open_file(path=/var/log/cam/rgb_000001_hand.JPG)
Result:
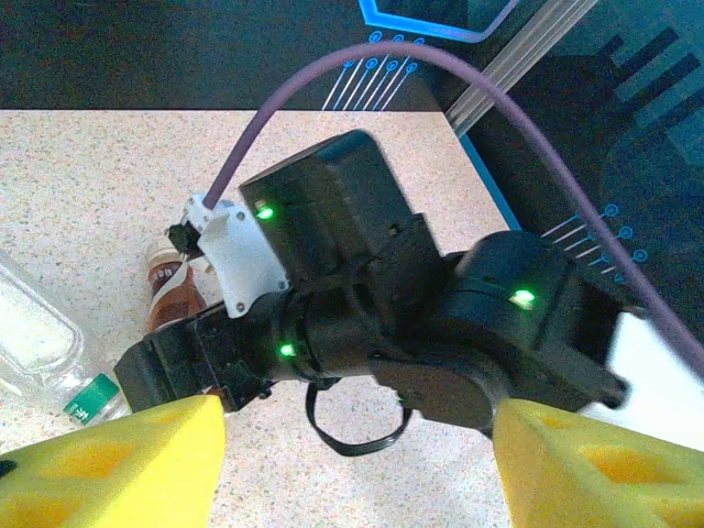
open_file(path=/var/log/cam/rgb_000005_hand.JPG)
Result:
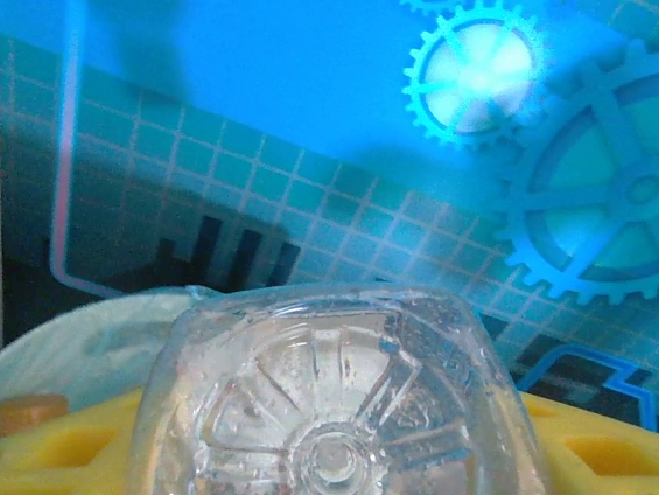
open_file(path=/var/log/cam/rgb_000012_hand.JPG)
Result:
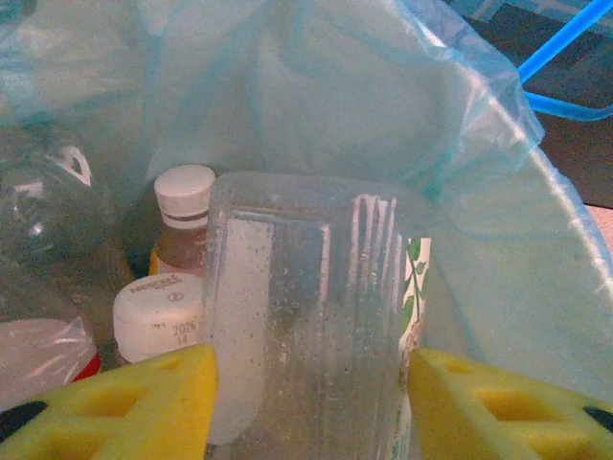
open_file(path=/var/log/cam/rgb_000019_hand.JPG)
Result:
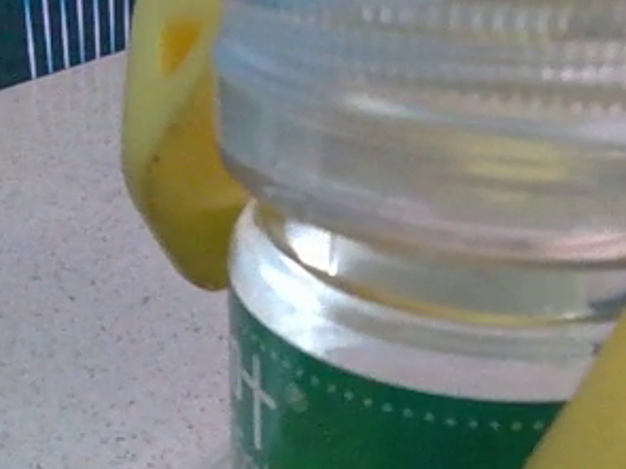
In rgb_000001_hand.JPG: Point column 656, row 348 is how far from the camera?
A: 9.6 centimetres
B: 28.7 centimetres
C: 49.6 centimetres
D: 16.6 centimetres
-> D: 16.6 centimetres
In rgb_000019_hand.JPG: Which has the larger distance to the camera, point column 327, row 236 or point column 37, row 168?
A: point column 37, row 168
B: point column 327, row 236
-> A: point column 37, row 168
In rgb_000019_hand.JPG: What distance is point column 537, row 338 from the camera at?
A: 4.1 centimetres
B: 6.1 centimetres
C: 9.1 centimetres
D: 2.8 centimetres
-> B: 6.1 centimetres
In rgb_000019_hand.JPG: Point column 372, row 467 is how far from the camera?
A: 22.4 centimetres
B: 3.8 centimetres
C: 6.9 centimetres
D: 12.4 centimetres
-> C: 6.9 centimetres
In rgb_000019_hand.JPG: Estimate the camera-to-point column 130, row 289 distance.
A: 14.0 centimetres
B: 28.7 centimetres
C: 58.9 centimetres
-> C: 58.9 centimetres
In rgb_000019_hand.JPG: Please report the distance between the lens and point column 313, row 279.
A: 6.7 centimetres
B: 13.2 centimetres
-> A: 6.7 centimetres
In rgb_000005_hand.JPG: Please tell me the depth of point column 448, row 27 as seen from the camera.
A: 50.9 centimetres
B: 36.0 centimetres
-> B: 36.0 centimetres
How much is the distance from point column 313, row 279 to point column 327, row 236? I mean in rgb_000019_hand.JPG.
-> 0.4 centimetres
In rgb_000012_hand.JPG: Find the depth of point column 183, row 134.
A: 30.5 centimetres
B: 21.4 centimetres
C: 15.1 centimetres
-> C: 15.1 centimetres
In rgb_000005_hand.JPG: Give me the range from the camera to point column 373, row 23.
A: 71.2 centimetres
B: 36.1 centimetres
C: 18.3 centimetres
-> B: 36.1 centimetres
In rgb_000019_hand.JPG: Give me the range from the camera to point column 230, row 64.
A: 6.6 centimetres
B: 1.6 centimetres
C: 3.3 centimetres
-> A: 6.6 centimetres
